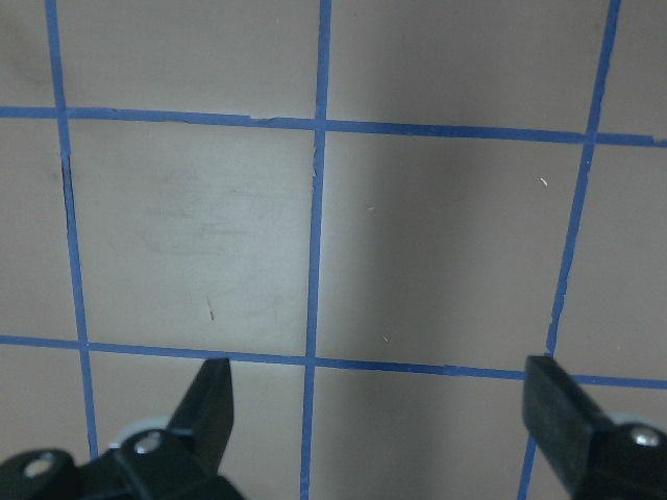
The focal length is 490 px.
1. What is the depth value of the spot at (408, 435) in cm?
52.0 centimetres
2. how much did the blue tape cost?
can't tell from the photo
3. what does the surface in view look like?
it's a flat grayish surface with blue lines forming a grid and a few small marks.
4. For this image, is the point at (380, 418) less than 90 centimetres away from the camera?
yes
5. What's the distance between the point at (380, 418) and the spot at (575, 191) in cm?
29.7 centimetres
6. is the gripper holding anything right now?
no, there's nothing between its fingers.
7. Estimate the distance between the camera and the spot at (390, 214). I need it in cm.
45.7 centimetres
